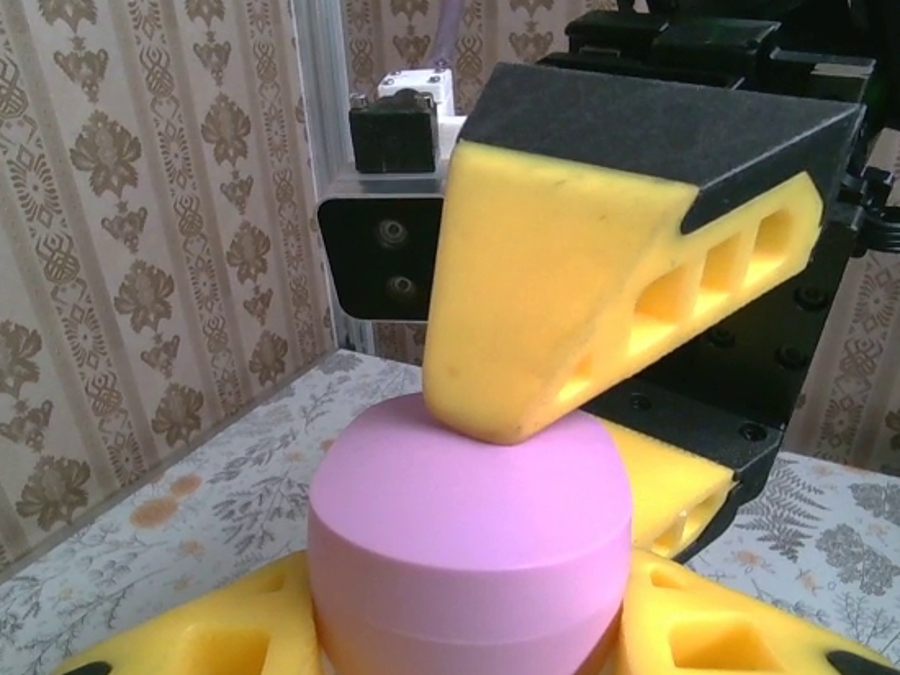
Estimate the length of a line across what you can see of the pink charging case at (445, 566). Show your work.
True size ~ 3.5 cm
Endpoints: (307, 551), (624, 586)
Apparent size = sqrt((624 - 307)**2 + (586 - 551)**2) = 319 px
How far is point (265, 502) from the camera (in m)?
0.58
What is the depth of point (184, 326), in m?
0.67
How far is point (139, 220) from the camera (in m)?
0.60
